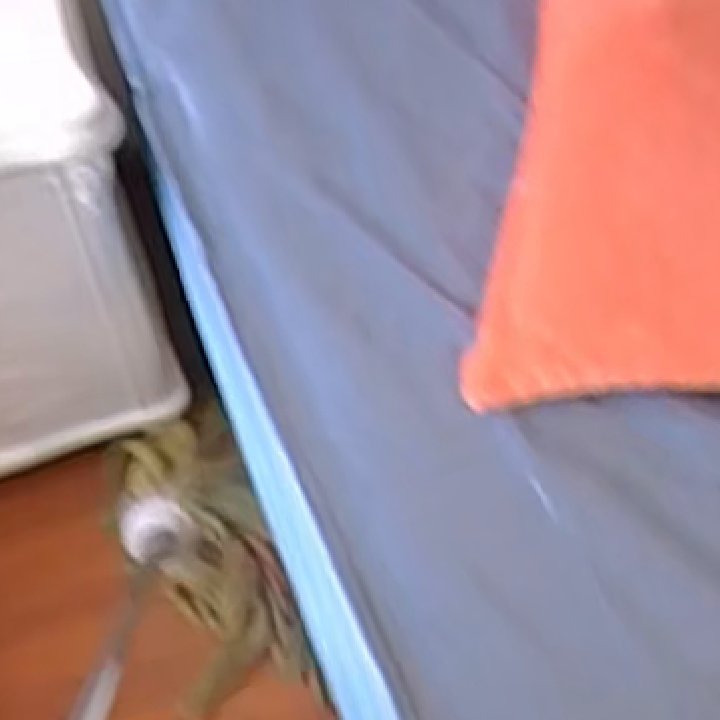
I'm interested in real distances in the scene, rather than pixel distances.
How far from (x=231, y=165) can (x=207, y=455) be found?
1.720 feet

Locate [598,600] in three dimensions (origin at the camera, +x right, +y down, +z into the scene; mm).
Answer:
(169, 170, 869)

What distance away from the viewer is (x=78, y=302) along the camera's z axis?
1221 mm

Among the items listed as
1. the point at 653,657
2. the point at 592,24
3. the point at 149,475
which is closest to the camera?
the point at 653,657

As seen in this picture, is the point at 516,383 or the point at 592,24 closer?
the point at 516,383

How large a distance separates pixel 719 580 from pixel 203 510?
0.67 metres

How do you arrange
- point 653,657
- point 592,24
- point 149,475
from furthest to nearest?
point 149,475 > point 592,24 > point 653,657

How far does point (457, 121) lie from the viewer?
1056 millimetres

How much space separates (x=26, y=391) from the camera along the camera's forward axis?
1302 mm

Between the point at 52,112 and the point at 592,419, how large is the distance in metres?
0.52

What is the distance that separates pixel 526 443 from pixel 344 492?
0.14 metres

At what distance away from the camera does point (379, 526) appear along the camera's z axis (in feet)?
3.00

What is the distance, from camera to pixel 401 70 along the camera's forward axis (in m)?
1.07

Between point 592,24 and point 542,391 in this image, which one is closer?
point 542,391

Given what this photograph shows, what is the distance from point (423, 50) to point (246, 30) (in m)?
0.15

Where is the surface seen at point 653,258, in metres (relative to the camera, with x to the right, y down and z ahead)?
(0.210, -0.072, 0.894)

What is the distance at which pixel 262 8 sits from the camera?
107.6 cm

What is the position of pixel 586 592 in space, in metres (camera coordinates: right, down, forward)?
(0.161, 0.165, 0.872)

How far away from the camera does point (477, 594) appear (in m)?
0.89

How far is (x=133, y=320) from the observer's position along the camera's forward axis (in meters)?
1.26

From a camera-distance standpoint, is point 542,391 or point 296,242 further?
point 296,242

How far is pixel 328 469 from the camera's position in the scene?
3.042 feet

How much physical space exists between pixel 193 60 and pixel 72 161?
0.432 feet
